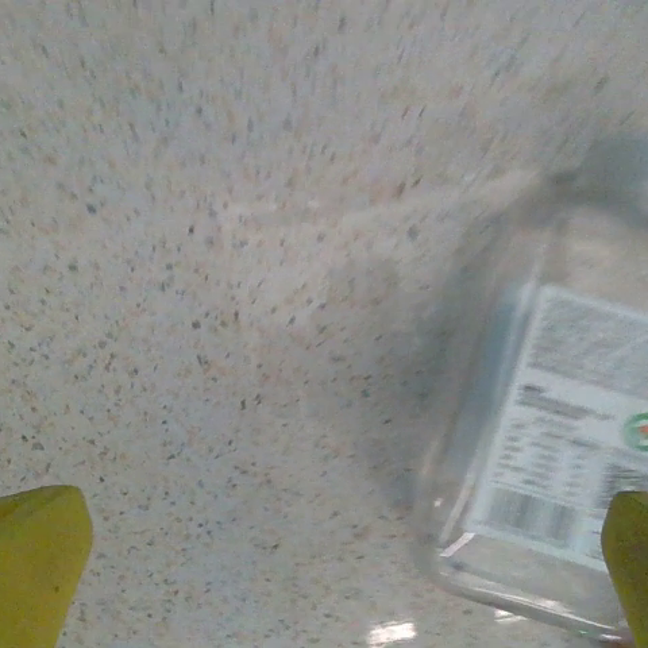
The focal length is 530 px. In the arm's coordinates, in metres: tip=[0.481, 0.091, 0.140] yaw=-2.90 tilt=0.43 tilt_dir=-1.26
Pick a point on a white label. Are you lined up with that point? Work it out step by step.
White label: at (609, 392)
Going straight down, the gripper lands at: (356, 392)
Error right in the image ~ 0.082 m
Error up in the image ~ 0.010 m
Image right, in the arm's axes = (cos(yaw), sin(yaw)) = (cos(-2.90), sin(-2.90)) = (-0.971, -0.239)
Image up, in the arm's axes = (-sin(yaw), cos(yaw)) = (0.239, -0.971)
Move = error right * image right + error up * image up = 0.082 * (-0.971, -0.239) + 0.010 * (0.239, -0.971) = (-0.077, -0.029) m
Target = tip + move = (0.481, 0.091) + (-0.077, -0.029) = (0.404, 0.062) m
Length of the move = sqrt((-0.077)**2 + (-0.029)**2) = 0.082 m
Lined up (within 0.02 m)? 0.082 >= 0.02, so no
